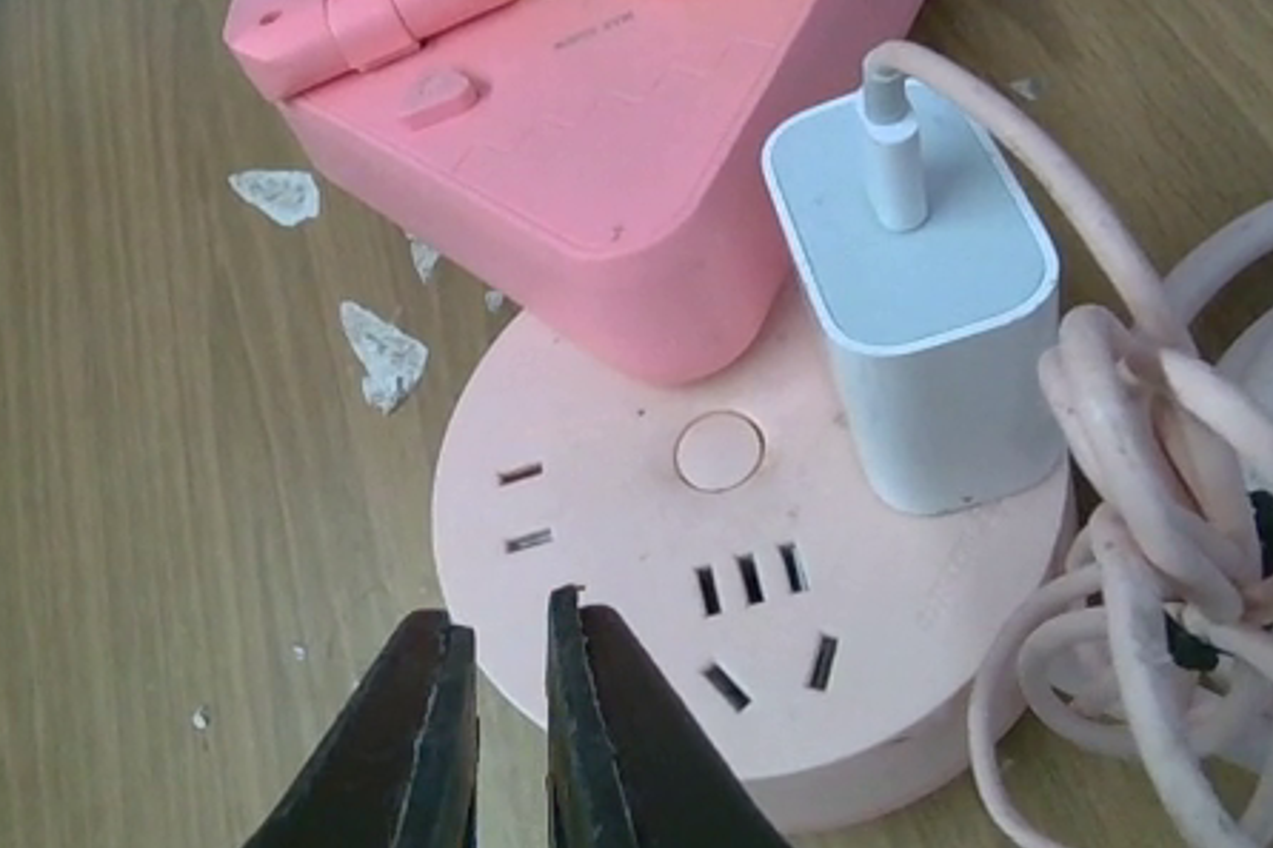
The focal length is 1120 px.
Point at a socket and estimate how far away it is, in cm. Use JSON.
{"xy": [823, 623], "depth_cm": 15.3}
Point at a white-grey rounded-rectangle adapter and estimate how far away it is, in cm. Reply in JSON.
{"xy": [937, 309], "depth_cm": 12.7}
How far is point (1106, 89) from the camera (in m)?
0.21
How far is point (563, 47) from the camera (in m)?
0.21
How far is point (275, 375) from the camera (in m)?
0.28
